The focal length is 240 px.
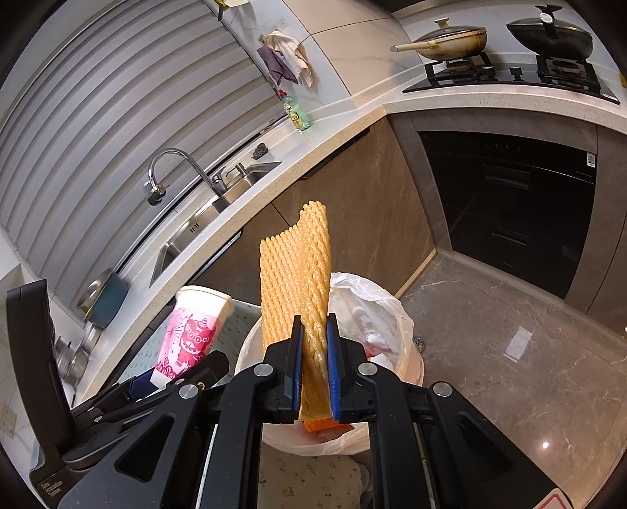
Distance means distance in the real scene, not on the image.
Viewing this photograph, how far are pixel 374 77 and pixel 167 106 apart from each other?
927 mm

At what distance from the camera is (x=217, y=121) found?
3.160ft

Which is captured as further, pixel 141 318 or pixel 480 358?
pixel 480 358

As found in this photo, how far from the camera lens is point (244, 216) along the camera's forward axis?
0.595 metres

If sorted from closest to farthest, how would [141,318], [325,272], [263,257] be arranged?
[325,272]
[263,257]
[141,318]

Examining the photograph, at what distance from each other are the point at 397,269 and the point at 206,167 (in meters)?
1.001

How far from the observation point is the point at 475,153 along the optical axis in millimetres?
548

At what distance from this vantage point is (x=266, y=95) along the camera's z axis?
40.24 inches

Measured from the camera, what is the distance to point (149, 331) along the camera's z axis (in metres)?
0.564

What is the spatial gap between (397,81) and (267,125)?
67.8 centimetres

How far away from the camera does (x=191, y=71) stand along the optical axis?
0.781m

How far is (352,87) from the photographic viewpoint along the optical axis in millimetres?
732

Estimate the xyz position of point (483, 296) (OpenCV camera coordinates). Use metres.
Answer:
(0.714, 0.139, 0.848)

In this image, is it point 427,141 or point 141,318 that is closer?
point 141,318

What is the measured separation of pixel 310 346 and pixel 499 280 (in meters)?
1.089

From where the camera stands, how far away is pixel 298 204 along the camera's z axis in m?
0.671

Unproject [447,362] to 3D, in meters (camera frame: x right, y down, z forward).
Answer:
(0.502, 0.376, 0.769)

